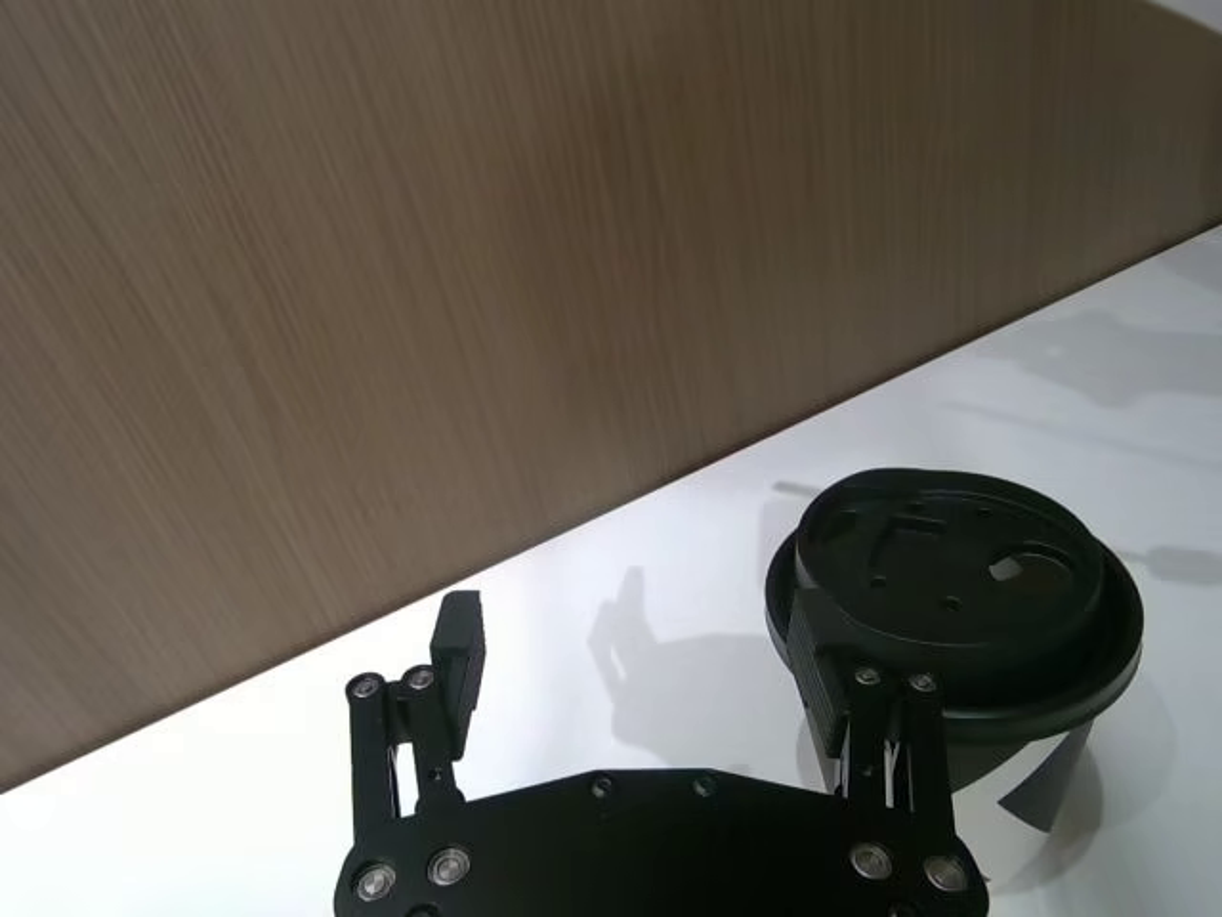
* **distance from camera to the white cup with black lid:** 161 millimeters.
